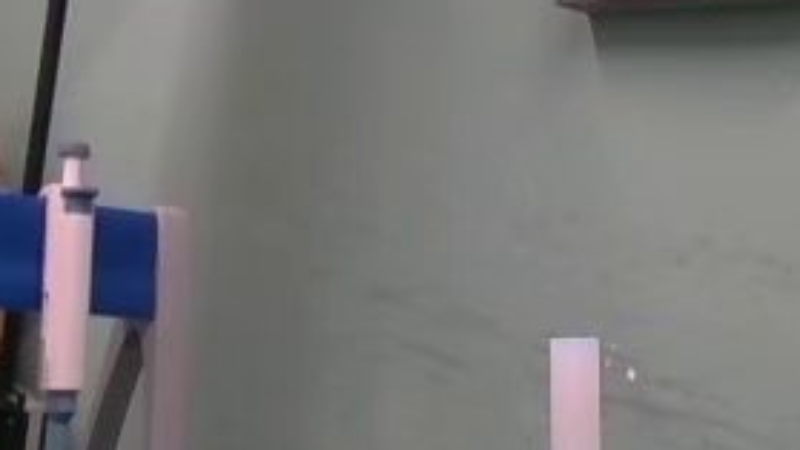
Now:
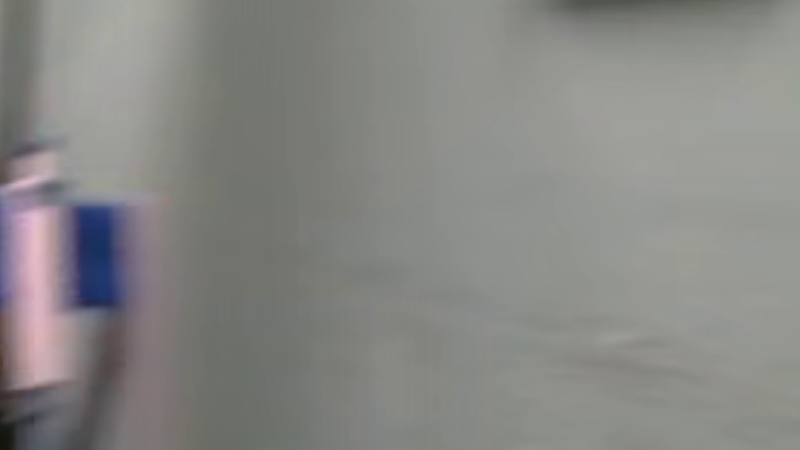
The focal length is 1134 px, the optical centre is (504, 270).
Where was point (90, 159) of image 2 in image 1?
[111, 160]
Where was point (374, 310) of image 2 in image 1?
[387, 331]
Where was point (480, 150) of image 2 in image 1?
[505, 180]
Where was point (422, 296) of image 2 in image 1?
[437, 321]
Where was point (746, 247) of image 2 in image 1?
[768, 296]
